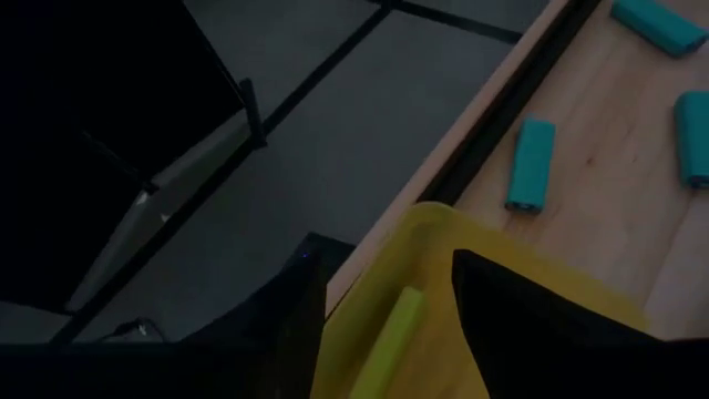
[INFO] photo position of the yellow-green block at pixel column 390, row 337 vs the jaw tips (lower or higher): lower
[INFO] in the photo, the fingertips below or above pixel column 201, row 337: above
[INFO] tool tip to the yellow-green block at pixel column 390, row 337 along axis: 3.0 in
